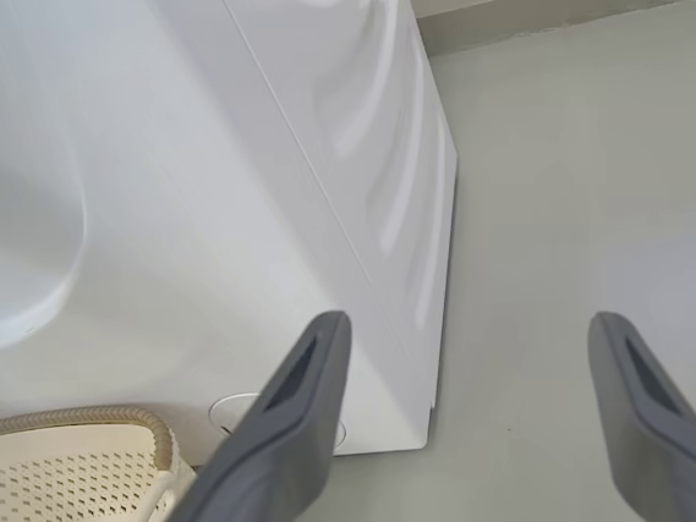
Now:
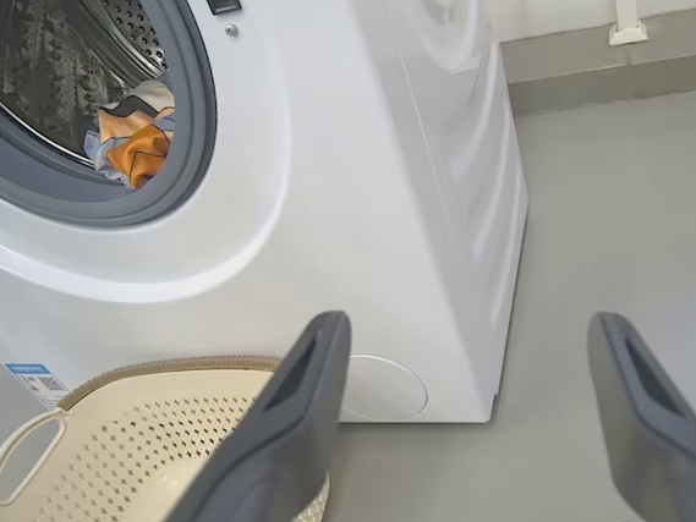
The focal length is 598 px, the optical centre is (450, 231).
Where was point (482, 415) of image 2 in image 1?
[415, 438]
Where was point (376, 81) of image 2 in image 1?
[171, 32]
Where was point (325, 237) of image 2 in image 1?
[162, 259]
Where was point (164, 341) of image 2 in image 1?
[0, 395]
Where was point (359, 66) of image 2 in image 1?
[137, 11]
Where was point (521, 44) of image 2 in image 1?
out of view
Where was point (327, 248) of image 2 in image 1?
[168, 273]
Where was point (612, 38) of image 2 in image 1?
out of view
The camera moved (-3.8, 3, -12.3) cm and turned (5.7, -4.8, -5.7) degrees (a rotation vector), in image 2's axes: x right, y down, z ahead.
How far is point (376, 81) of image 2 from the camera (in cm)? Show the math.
Same point in image 1: (171, 32)
Lens distortion: small
Without the rotation = (171, 32) rotated by (-5.7, 4.8, 5.7) degrees = (253, 79)
Parallax in x = 253 - 376 = -123 px
Pixels from centre = 253 - 450 = -197 px
Depth = (focal length * move right - pixels from centre * move ahead) / parallax = (598 * (-3.8) - (-197) * (-12.3)) / (-123) = (-2272.4 - 2423.1) / (-123) = -4695.5 / (-123) = 38.2 cm
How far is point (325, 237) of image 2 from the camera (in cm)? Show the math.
Same point in image 1: (162, 259)
Lens distortion: small
Without the rotation = (162, 259) rotated by (-5.7, 4.8, 5.7) degrees = (215, 291)
Parallax in x = 215 - 325 = -110 px
Pixels from centre = 215 - 450 = -235 px
Depth = (focal length * move right - pixels from centre * move ahead) / parallax = (598 * (-3.8) - (-235) * (-12.3)) / (-110) = (-2272.4 - 2890.5) / (-110) = -5162.9 / (-110) = 46.9 cm
